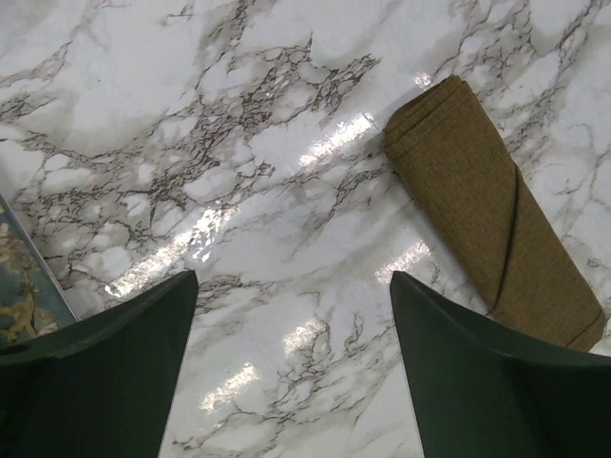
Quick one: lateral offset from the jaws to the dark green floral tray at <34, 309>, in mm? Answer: left 187
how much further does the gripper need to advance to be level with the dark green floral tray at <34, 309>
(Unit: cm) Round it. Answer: 5
